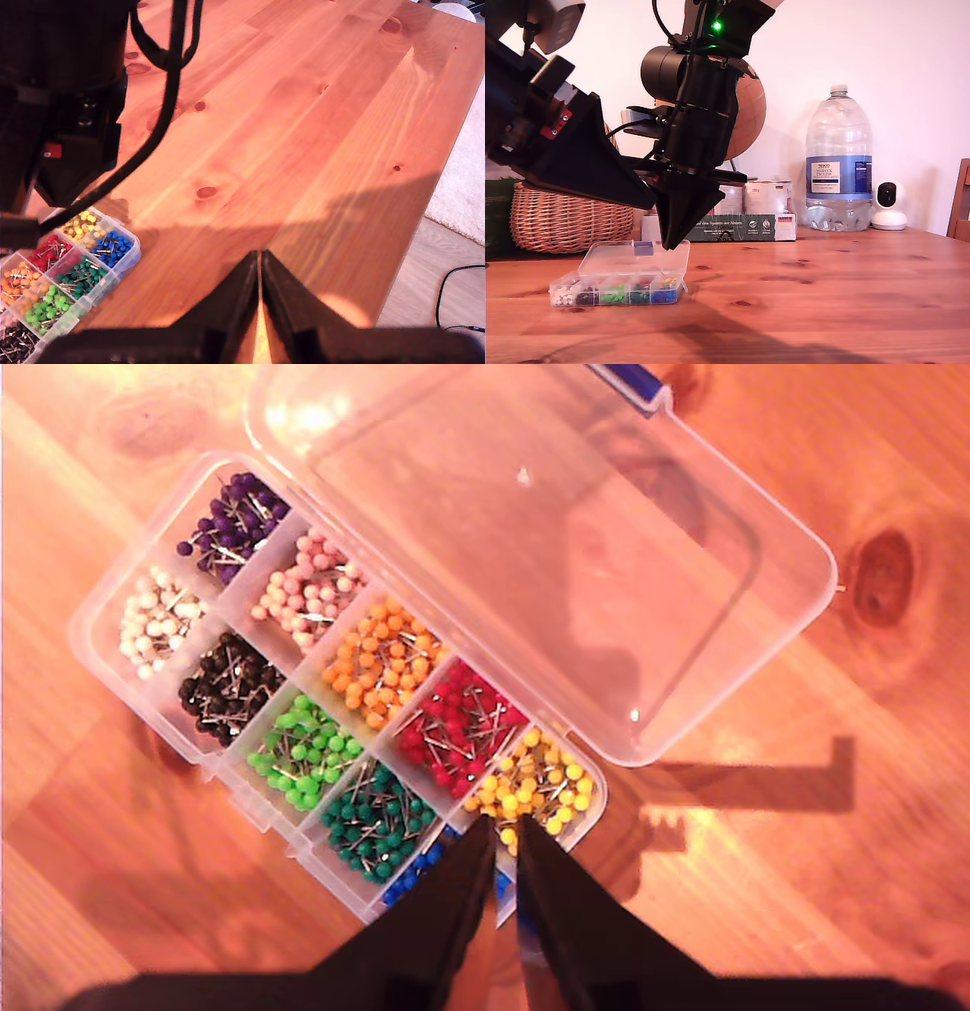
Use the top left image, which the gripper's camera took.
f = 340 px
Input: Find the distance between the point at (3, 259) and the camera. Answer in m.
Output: About 0.221 metres
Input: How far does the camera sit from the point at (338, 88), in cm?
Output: About 36.1 centimetres
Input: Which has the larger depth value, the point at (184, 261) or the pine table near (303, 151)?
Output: The pine table near (303, 151)
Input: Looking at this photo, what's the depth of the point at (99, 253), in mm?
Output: About 232 millimetres
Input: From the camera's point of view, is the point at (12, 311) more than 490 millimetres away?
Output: Nope
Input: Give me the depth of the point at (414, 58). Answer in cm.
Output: About 40.0 centimetres
